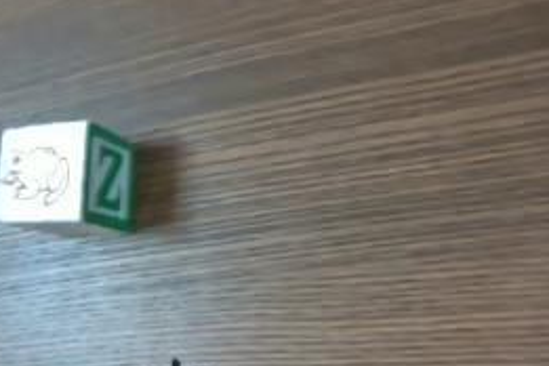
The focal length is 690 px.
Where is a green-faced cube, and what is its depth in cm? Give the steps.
Position in the image: (68, 160)
Edges: (1, 173), (134, 177)
Span in the image = √((134 − 1)² + (177 − 173)²) = 133 px
Actual span ≈ 4.0 cm
Distance from the camera = focal length × actual span / span in the image = 690 × 4.0 / 133 = 20.8 cm
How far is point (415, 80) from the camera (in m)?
0.193
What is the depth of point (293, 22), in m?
0.213
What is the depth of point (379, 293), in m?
0.183
